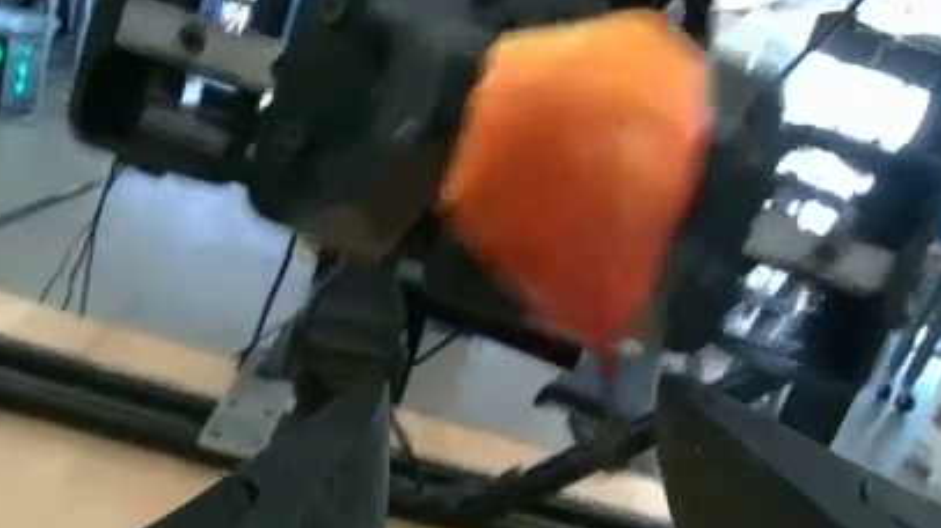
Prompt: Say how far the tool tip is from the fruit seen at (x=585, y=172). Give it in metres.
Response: about 0.044 m

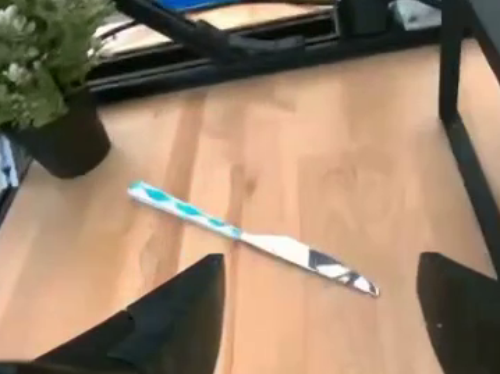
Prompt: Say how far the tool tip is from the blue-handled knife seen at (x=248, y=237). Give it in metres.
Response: about 0.227 m

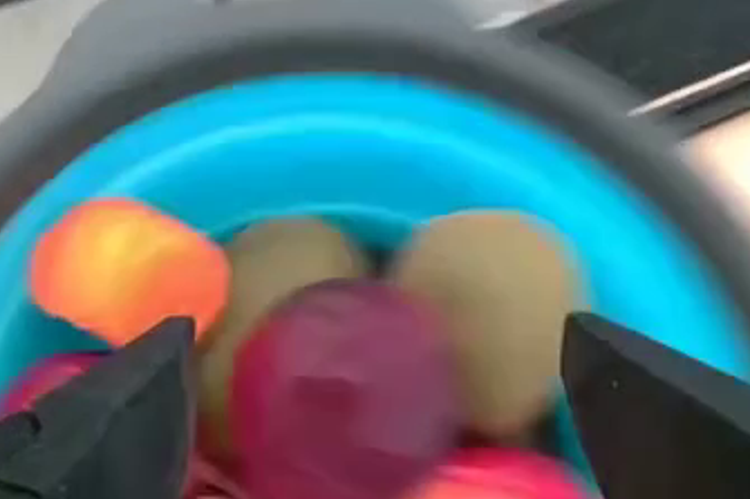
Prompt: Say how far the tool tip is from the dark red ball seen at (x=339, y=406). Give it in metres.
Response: about 0.026 m

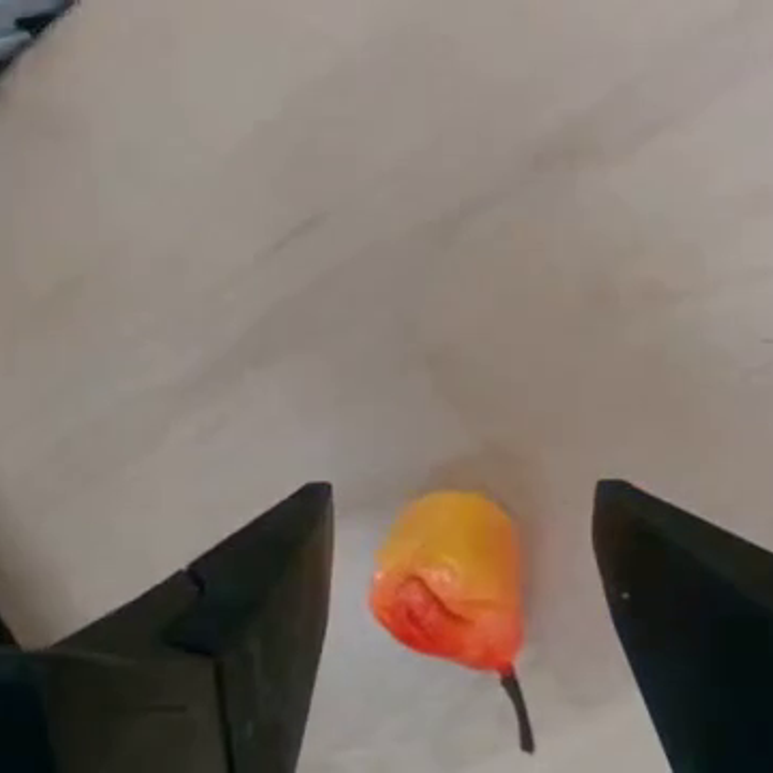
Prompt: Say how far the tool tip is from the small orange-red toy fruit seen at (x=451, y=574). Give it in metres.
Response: about 0.020 m

